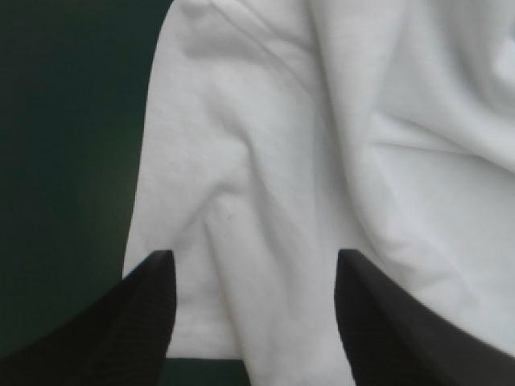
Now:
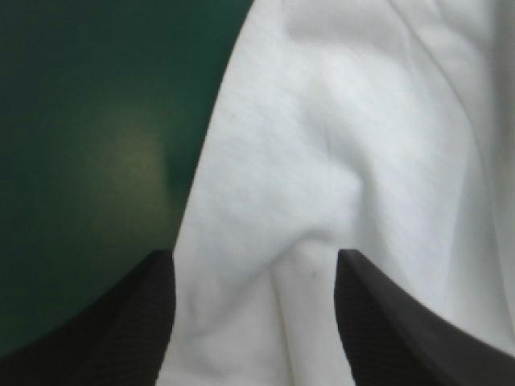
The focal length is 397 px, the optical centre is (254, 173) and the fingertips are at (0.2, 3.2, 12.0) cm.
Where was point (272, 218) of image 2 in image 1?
[195, 179]
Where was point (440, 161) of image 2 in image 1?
[296, 127]
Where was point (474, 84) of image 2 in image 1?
[309, 74]
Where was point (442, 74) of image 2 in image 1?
[289, 70]
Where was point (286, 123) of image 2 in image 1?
[196, 113]
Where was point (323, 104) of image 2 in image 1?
[217, 98]
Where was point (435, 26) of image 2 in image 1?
[275, 40]
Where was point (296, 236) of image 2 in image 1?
[212, 189]
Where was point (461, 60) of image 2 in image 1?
[297, 60]
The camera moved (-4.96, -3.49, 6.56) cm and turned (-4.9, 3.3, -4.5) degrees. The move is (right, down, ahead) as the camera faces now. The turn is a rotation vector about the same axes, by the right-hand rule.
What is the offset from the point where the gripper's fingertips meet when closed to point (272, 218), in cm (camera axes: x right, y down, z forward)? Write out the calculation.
Same point in image 1: (195, 179)
Lens distortion: small
Without the rotation = (195, 179) rotated by (4.9, -3.3, 4.5) degrees = (172, 139)
Parallax in x = 172 - 272 = -100 px
Pixels from centre = 172 - 254 = -82 px
Depth = (focal length · move right - pixels from centre · move ahead) / parallax = (397 · (-4.96) - (-82) · 6.56) / (-100) = (-1969.12 - (-537.92)) / (-100) = -1431.2 / (-100) = 14.3 cm
Right of the camera = (x - centre x) · depth / focal length = (272 - 254) · 14.3 / 397 = 0.6 cm
Down from the camera = (y - centre y) · depth / focal length = (218 - 173) · 14.3 / 397 = 1.6 cm
From the fingertips = (right, down, depth) - fingertips = (0.6, 1.6, 14.3) - (0.2, 3.2, 12.0) = (0.4, -1.6, 2.3) cm
Between the fingers? no
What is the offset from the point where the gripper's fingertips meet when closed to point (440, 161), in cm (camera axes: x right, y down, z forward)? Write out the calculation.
Same point in image 1: (296, 127)
Lens distortion: small
Without the rotation = (296, 127) rotated by (4.9, -3.3, 4.5) degrees = (278, 95)
Parallax in x = 278 - 440 = -162 px
Pixels from centre = 278 - 254 = 24 px
Depth = (focal length · move right - pixels from centre · move ahead) / parallax = (397 · (-4.96) - 24 · 6.56) / (-162) = (-1969.12 - 157.44) / (-162) = -2126.56 / (-162) = 13.1 cm
Right of the camera = (x - centre x) · depth / focal length = (440 - 254) · 13.1 / 397 = 6.1 cm
Down from the camera = (y - centre y) · depth / focal length = (161 - 173) · 13.1 / 397 = -0.4 cm
From the fingertips = (right, down, depth) - fingertips = (6.1, -0.4, 13.1) - (0.2, 3.2, 12.0) = (5.9, -3.6, 1.1) cm
Between the fingers? no
